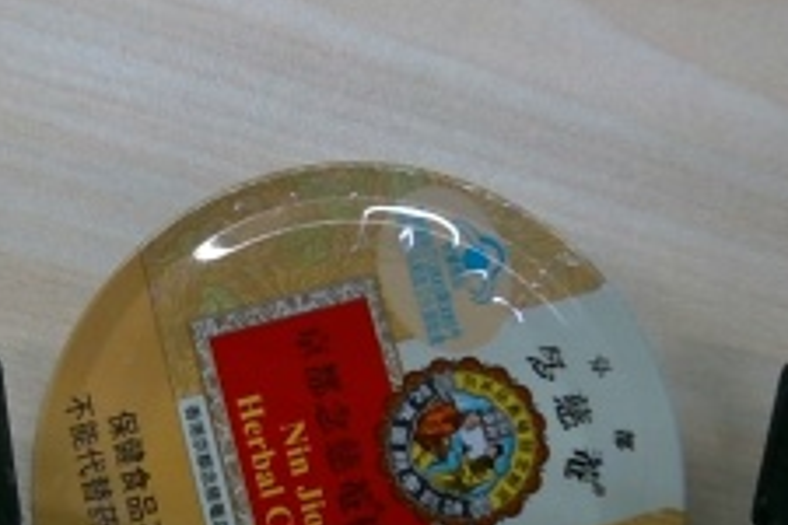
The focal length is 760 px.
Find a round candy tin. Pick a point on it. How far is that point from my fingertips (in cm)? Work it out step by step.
Where the fingertips would meet: pixel (374, 383), depth ≈ 11.2 cm
Round candy tin: pixel (358, 488), depth ≈ 8.1 cm
Ahead = object depth - fingertip depth = 8.1 - 11.2 = -3.1 cm
Right of the fingertips ≈ -0.4 cm
Down from the fingertips ≈ 0.9 cm
Total distance = sqrt(ahead^2 + right^2 + down^2) = sqrt((-3.1)^2 + (-0.4)^2 + 0.9^2) = 3.3 cm
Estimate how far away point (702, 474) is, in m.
0.106
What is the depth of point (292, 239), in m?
0.086
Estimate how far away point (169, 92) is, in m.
0.114
